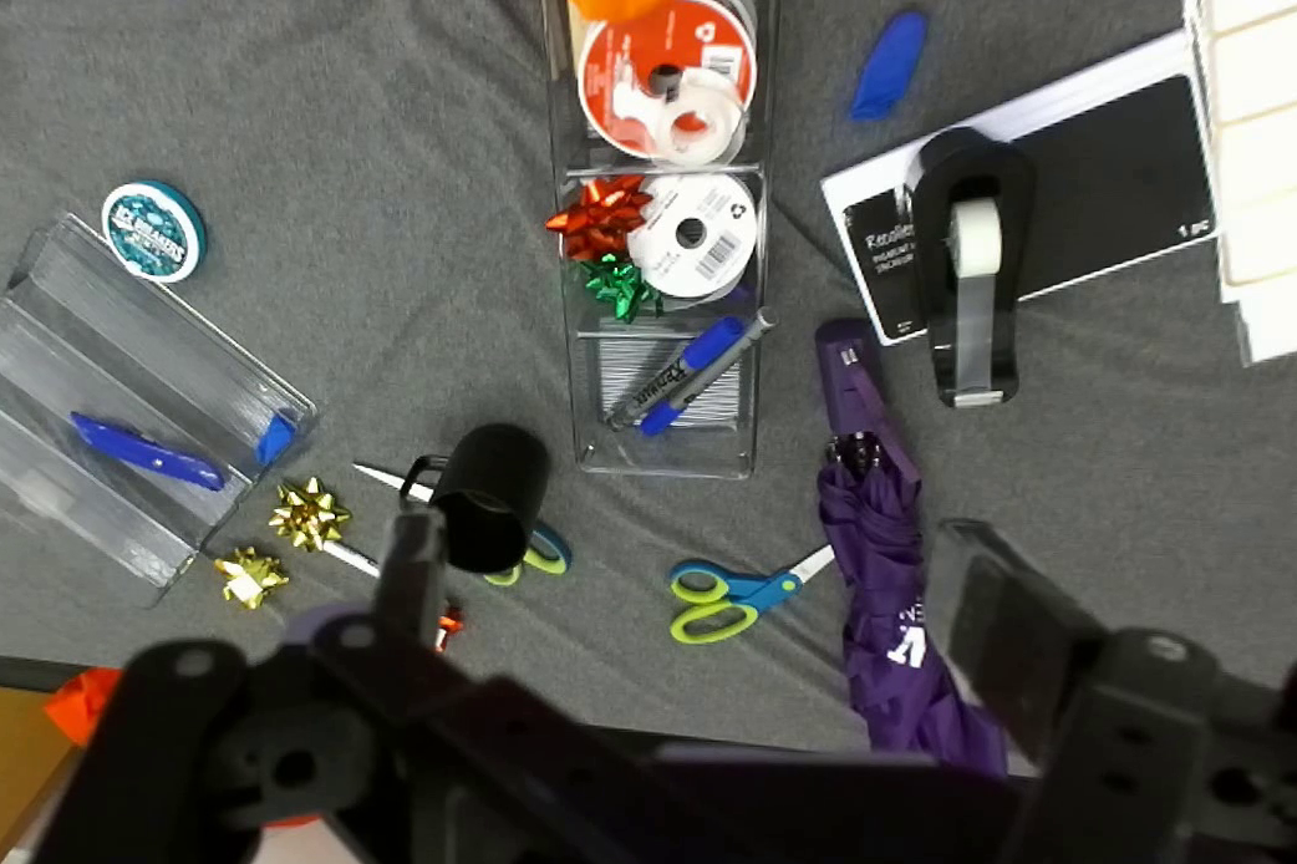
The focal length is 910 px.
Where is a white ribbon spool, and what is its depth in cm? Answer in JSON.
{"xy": [713, 218], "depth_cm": 58.3}
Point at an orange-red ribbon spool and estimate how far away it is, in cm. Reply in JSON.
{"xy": [615, 75], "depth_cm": 51.8}
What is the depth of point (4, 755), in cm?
194.3
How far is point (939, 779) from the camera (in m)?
0.094
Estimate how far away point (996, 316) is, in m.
0.573
